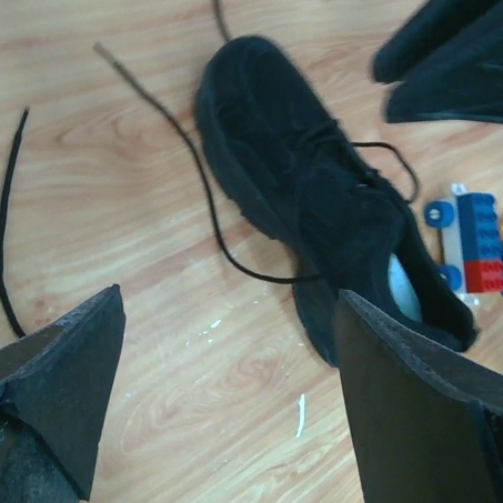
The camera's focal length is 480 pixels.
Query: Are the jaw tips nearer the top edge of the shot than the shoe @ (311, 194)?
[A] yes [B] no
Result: [B]
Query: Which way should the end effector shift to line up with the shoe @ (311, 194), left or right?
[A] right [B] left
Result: [A]
